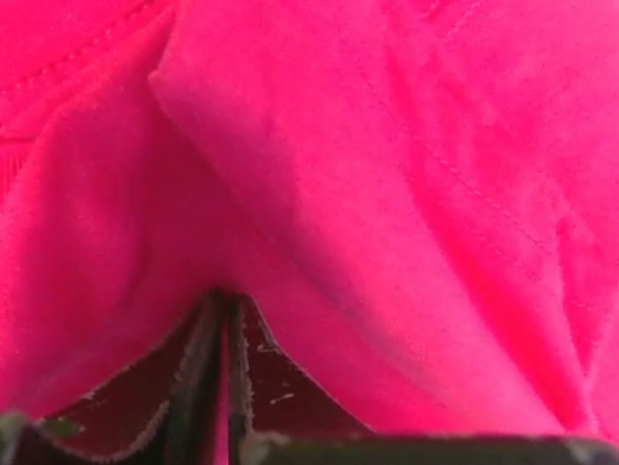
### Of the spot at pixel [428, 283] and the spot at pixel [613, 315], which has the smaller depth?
spot at pixel [428, 283]

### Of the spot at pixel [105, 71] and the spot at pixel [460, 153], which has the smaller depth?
spot at pixel [105, 71]

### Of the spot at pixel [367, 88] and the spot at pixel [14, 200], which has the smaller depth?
spot at pixel [14, 200]

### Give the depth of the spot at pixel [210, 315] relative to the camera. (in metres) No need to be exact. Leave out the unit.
0.13

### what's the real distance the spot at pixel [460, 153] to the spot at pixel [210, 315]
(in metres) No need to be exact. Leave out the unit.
0.07

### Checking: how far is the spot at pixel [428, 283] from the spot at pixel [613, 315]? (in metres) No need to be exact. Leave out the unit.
0.08

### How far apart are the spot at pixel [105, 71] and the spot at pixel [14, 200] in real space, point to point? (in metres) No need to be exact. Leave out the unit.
0.03

